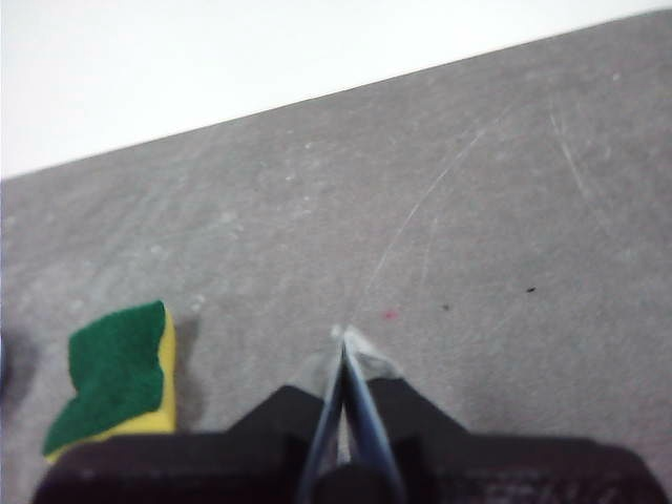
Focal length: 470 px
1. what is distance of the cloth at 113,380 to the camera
11.0 in.
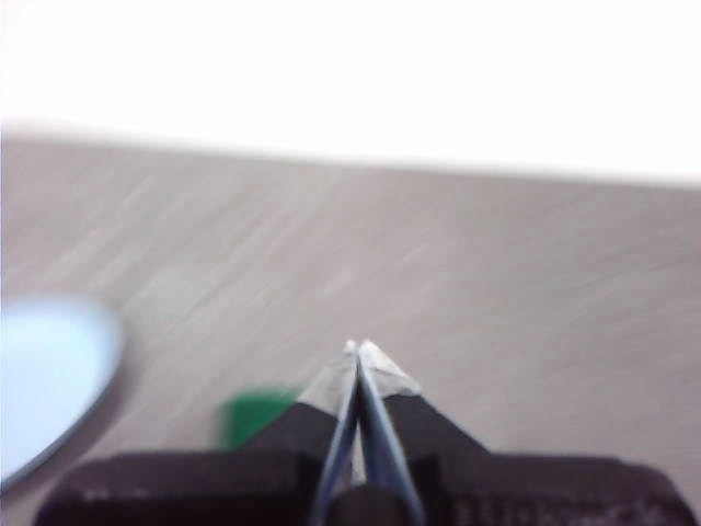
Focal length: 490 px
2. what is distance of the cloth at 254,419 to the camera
13.0 in.
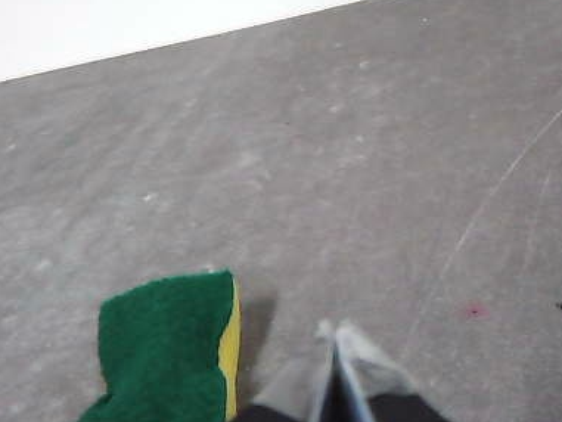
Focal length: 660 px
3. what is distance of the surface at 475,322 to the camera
11.5 in.
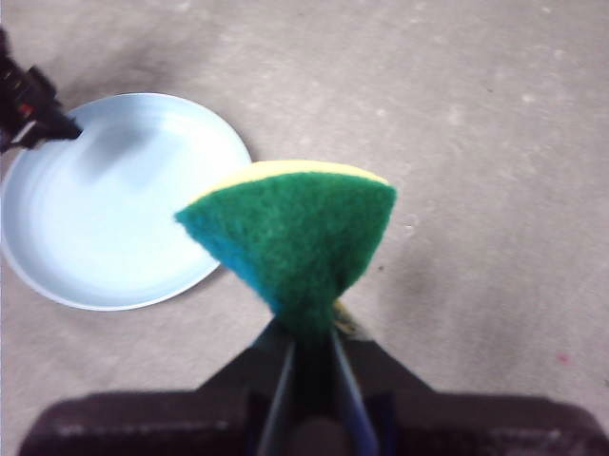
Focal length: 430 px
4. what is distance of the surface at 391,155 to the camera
16.4 in.
